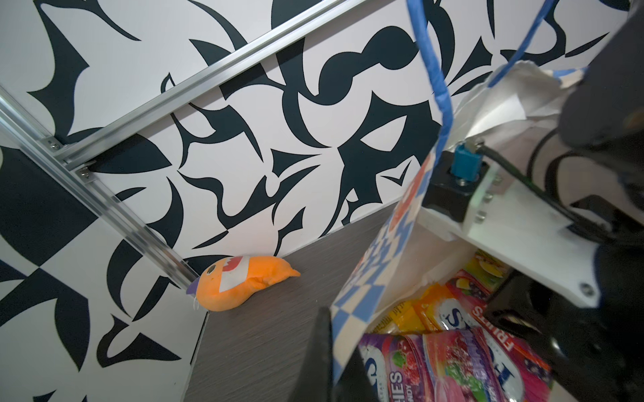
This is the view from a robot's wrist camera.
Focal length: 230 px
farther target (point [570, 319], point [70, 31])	point [70, 31]
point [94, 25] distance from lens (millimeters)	358
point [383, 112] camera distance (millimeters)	509
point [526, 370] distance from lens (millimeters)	216
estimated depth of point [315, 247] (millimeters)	559
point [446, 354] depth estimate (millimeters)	233
